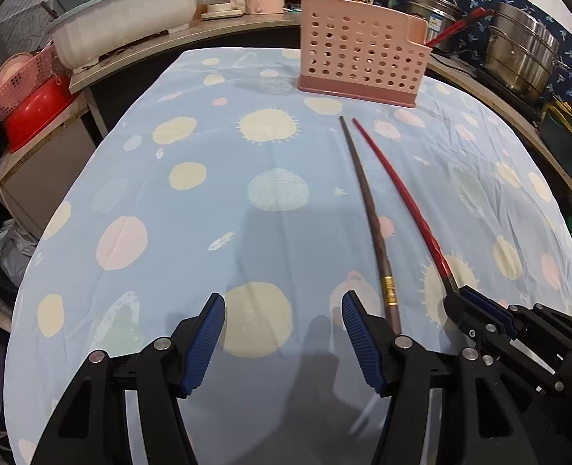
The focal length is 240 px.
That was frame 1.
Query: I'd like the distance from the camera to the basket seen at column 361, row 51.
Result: 0.239 m
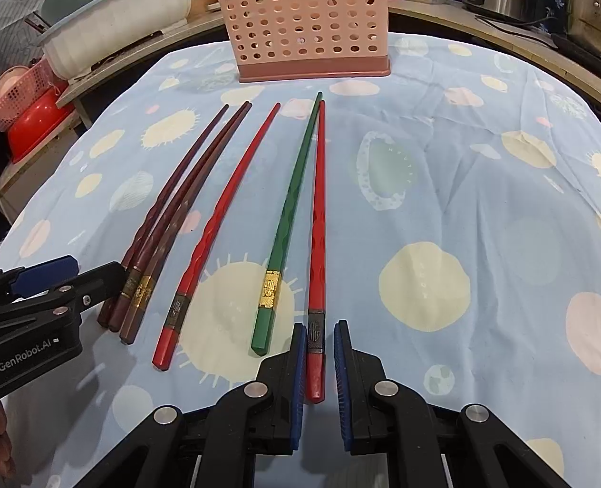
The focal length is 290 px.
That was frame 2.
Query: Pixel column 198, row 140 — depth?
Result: 0.243 m
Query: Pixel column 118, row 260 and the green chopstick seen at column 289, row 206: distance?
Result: 0.121 m
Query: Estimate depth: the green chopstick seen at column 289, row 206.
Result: 0.171 m
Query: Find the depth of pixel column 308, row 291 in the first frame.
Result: 0.144 m
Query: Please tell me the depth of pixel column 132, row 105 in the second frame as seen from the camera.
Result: 0.351 m
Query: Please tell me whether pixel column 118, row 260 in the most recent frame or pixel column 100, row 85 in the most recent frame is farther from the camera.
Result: Pixel column 100, row 85 in the most recent frame
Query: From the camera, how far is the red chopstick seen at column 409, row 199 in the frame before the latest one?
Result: 0.189 m
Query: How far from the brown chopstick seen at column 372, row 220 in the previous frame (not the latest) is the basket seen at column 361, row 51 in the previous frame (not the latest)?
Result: 0.237 m
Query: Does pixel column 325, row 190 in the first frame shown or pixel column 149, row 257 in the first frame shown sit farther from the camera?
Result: Pixel column 325, row 190 in the first frame shown
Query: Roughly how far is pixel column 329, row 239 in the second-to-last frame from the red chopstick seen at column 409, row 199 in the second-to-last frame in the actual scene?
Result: 0.087 m
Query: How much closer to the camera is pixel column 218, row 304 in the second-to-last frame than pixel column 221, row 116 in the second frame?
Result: 0.155 m
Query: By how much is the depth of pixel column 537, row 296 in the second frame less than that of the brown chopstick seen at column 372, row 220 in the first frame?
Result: 0.064 m
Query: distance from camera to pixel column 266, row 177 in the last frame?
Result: 0.193 m
